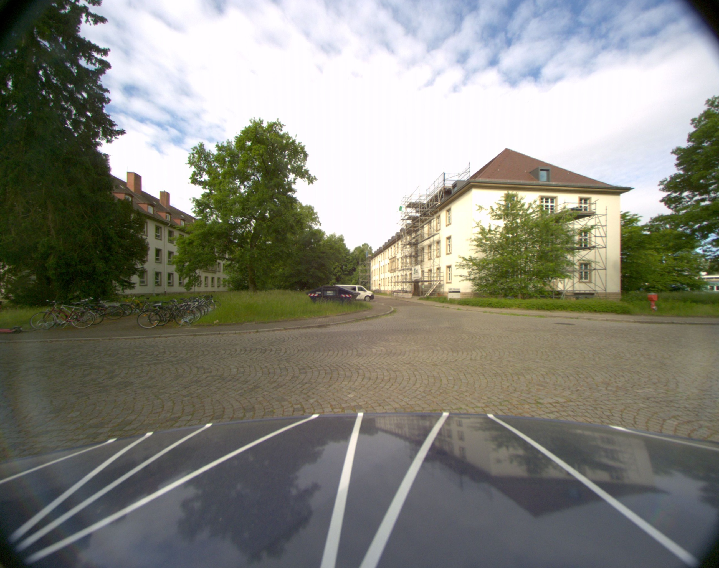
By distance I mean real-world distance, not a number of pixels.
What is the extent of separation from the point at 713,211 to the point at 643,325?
12980mm

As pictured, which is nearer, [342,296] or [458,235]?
[342,296]

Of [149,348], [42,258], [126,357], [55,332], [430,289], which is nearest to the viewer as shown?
[126,357]

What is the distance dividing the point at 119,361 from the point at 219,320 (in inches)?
211

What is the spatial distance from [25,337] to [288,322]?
9.00 metres

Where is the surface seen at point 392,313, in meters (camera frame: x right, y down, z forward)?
(2.16, 1.82, 17.17)

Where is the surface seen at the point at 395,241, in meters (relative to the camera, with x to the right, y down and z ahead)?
(7.63, -9.97, 55.30)

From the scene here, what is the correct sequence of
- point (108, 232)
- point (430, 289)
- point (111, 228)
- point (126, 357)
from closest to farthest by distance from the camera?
point (126, 357) < point (108, 232) < point (111, 228) < point (430, 289)

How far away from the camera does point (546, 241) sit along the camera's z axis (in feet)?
61.8

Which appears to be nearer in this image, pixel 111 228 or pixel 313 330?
pixel 313 330

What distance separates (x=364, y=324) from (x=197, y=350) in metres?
7.04

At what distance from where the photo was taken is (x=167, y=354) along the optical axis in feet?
21.2

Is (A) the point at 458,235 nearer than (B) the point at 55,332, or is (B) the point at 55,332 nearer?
(B) the point at 55,332

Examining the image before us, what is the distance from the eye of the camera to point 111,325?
1136 centimetres

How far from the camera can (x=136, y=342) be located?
8.35 m

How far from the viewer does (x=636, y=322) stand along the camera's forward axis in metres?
12.6

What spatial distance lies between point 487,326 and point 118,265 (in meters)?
23.2

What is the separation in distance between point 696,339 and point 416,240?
35.7m

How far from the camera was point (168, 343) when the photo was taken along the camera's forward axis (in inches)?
321

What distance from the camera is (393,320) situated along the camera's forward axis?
42.9ft

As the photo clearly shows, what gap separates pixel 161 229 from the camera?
38.5 metres

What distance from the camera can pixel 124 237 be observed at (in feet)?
60.4

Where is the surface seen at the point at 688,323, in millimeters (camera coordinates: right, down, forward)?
(15649, 1751, 12073)
